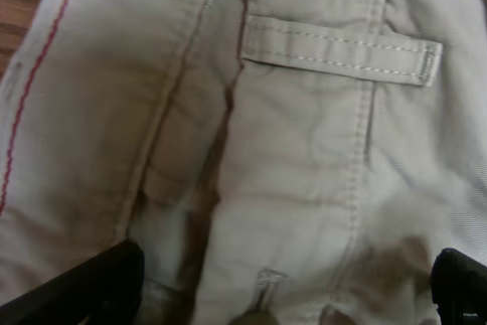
[request] In your own frame, how far and which ways do you need to move to touch the beige cloth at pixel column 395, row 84?
[reply] Roughly 33 mm right, 45 mm up and 28 mm forward.
